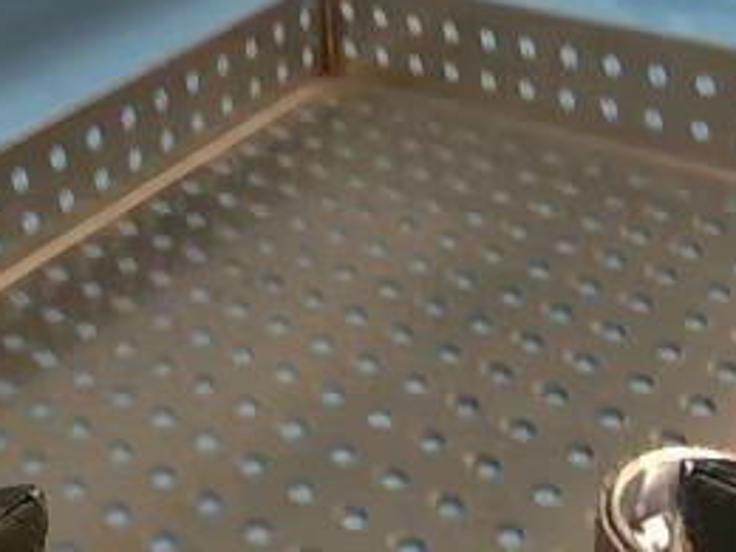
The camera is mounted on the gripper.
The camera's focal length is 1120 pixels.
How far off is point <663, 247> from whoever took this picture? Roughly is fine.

33 cm

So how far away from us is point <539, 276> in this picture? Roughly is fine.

32 cm

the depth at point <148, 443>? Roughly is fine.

27 cm

